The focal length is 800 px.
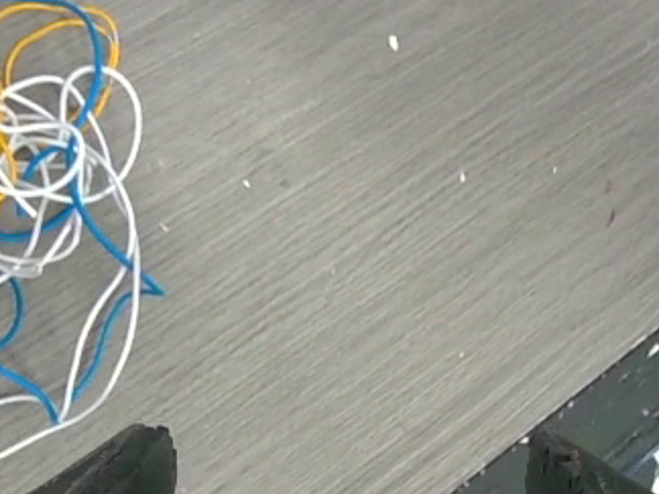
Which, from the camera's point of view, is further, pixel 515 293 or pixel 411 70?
pixel 515 293

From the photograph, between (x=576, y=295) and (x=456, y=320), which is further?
(x=576, y=295)

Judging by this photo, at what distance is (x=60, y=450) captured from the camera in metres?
0.285

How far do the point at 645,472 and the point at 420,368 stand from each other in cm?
16.0

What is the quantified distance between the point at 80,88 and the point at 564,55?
0.203 metres

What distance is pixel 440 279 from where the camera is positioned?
0.343 meters

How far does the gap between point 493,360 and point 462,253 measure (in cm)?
5.4

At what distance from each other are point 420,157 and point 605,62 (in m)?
0.104

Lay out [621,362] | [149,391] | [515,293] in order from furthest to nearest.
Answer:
1. [621,362]
2. [515,293]
3. [149,391]

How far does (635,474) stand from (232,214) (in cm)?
26.0

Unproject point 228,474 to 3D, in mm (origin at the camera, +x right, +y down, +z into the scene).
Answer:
(-40, 91, 313)

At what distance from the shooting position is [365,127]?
319 mm

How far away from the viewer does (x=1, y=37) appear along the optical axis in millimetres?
263

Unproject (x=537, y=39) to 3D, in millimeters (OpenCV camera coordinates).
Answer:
(89, -87, 347)

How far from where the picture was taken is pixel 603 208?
375 millimetres

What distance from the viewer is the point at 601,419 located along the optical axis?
0.394 meters

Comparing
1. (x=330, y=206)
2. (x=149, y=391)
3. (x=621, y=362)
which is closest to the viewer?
(x=149, y=391)

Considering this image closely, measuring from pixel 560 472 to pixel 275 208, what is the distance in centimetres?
20.3

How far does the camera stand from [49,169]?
0.827ft

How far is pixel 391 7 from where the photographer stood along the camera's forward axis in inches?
12.48

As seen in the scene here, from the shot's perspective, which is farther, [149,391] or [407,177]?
[407,177]

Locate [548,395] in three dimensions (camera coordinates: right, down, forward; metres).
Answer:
(0.106, 0.072, 0.377)

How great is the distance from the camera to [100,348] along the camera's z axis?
0.932 feet
